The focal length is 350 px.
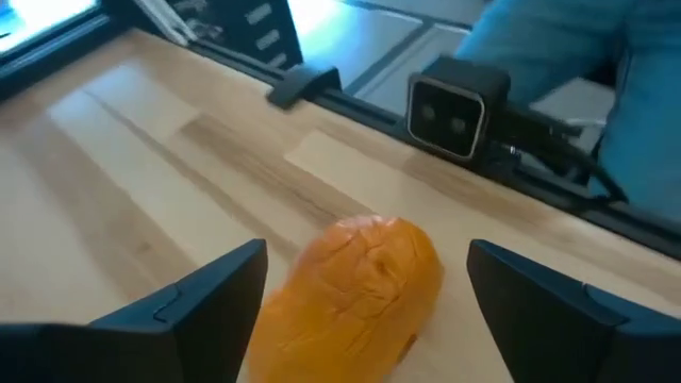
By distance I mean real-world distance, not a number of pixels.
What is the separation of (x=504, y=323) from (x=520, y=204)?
116mm

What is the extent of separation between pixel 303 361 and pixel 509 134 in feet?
0.48

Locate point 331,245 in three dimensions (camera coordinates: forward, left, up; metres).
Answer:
(0.139, 0.005, -0.020)

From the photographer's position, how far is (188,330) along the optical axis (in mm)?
60

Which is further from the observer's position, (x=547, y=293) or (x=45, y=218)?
(x=45, y=218)

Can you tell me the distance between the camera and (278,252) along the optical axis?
0.633 ft

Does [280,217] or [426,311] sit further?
[280,217]

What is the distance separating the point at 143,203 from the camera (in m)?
0.23

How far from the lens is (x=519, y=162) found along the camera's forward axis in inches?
7.51

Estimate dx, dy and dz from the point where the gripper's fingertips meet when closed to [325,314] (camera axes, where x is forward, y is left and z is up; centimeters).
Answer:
(1.8, 1.7, -2.5)

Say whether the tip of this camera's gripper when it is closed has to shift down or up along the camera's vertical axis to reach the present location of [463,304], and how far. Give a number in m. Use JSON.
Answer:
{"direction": "down", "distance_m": 0.032}

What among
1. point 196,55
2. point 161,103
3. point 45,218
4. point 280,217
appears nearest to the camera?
point 280,217

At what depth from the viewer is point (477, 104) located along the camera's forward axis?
0.561 feet

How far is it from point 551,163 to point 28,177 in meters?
0.37

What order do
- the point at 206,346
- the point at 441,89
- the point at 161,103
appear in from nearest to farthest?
1. the point at 206,346
2. the point at 441,89
3. the point at 161,103

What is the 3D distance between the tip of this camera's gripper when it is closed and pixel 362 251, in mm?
26

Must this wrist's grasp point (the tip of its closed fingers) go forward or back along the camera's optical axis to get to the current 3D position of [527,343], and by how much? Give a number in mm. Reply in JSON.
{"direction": "back", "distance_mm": 31}

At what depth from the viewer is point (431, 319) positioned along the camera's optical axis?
0.518 ft

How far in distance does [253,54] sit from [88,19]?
0.21 m

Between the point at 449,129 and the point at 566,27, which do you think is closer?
the point at 449,129

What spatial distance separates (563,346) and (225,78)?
0.32 m

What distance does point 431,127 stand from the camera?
19.8 cm

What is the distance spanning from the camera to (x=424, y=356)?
5.86 inches

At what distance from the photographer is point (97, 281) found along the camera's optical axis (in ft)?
0.66

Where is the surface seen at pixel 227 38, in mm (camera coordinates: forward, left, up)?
(496, 167, 226)

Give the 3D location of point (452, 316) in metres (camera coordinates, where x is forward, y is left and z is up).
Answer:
(0.157, -0.050, -0.056)

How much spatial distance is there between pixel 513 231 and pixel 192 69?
316mm
